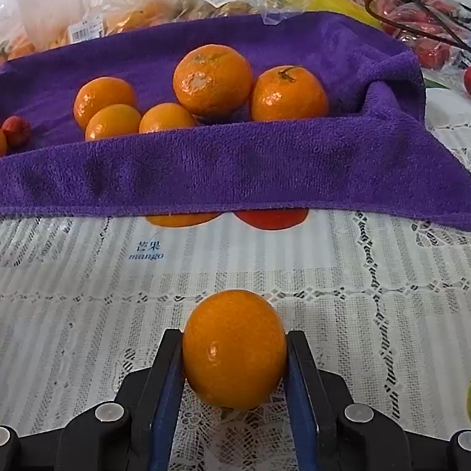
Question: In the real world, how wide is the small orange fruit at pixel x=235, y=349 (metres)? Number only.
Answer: 0.030

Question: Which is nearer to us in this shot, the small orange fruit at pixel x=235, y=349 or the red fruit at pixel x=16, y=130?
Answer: small orange fruit

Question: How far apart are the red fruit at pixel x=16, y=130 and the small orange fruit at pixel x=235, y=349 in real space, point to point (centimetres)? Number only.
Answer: 24.1

